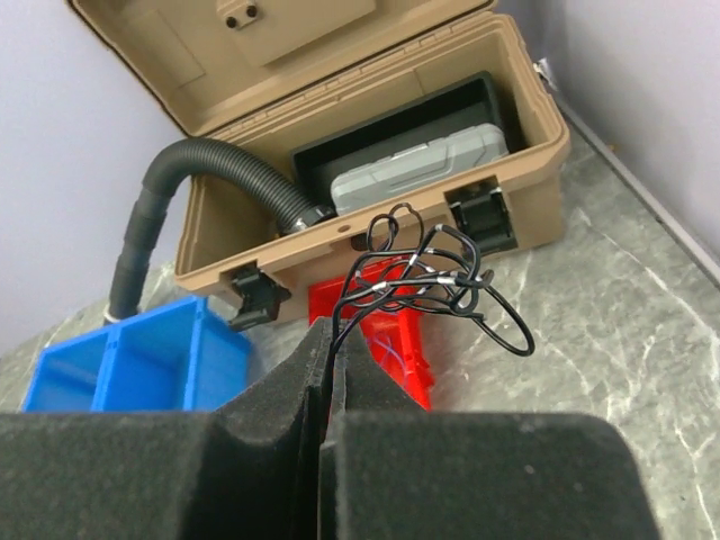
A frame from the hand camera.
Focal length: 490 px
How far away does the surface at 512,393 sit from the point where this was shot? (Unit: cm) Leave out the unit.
51.1

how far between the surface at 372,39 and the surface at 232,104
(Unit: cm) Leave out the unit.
21.1

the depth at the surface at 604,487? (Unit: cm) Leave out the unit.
3.0

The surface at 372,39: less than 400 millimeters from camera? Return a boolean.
false

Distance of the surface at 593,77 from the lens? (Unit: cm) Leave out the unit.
61.0

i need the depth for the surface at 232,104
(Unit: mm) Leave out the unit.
671

